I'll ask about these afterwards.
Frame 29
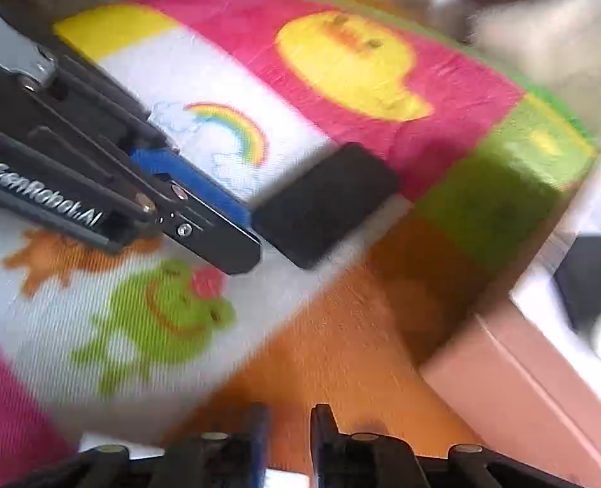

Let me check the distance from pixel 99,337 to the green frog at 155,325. roughly 0.024 m
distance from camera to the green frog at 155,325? roughly 0.184 m
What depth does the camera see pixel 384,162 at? roughly 0.270 m
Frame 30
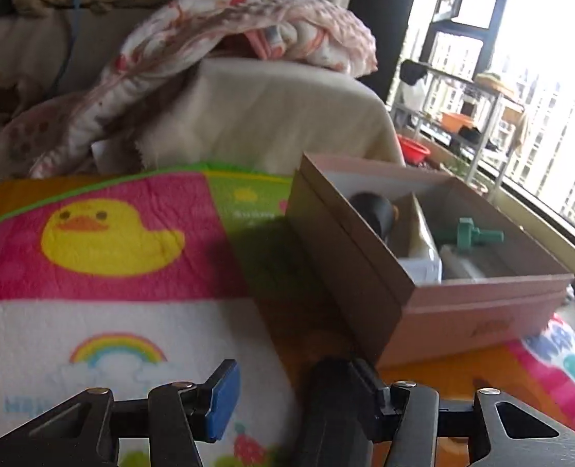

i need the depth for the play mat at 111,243 roughly 0.287 m
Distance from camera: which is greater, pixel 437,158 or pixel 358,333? pixel 437,158
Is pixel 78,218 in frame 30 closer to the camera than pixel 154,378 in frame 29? no
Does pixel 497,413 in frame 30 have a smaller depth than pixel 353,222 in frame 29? yes
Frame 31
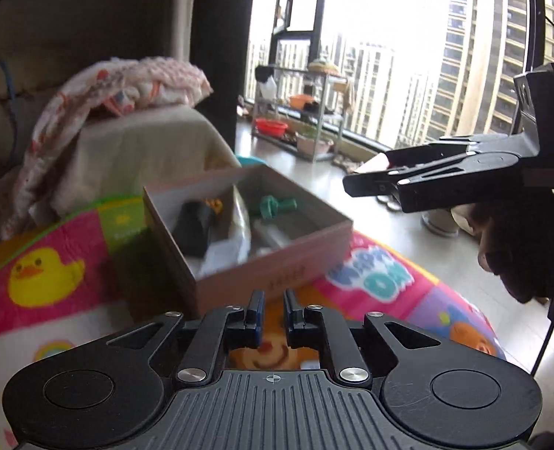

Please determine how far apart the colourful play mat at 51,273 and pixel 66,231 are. roughly 0.094 m
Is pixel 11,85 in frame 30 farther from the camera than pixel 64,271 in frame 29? yes
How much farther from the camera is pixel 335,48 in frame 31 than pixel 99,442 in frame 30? 2.199 m
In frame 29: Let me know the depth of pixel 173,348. roughly 0.181 m
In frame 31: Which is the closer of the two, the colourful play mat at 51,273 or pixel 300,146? the colourful play mat at 51,273
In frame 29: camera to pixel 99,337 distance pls roughly 0.175 m
